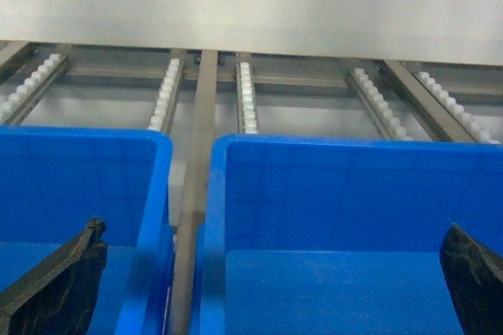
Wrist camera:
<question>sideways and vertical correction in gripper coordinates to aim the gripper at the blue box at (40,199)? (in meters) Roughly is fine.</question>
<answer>The gripper should go 0.22 m left and 0.20 m down.</answer>
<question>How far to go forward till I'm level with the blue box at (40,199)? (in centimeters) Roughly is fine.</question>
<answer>About 28 cm along the axis.</answer>
